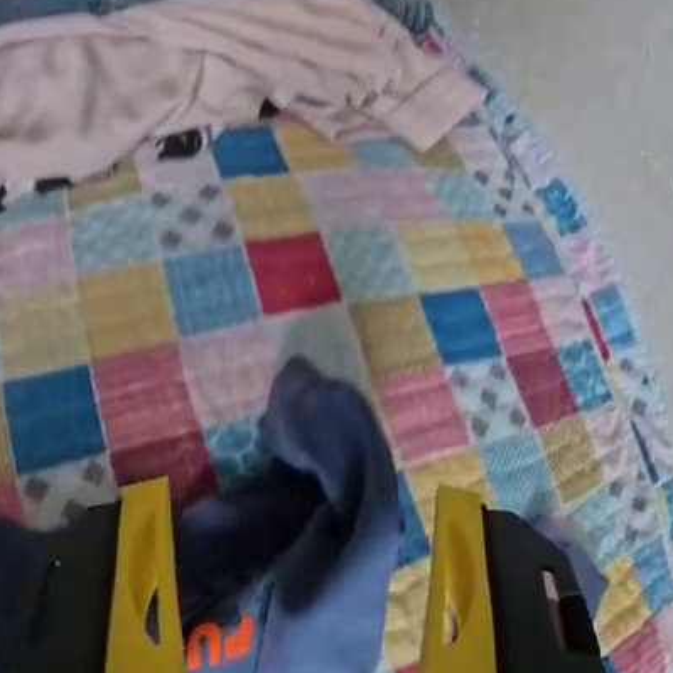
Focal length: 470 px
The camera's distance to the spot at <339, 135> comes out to 46 centimeters.
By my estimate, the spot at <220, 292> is 35 centimeters from the camera.
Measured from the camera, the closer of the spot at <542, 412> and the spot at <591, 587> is the spot at <591, 587>.
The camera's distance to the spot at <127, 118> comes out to 35 centimeters.
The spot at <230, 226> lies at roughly 38 centimeters from the camera.
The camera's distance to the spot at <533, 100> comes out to 51 centimeters.
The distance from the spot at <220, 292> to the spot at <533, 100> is 43 centimeters.
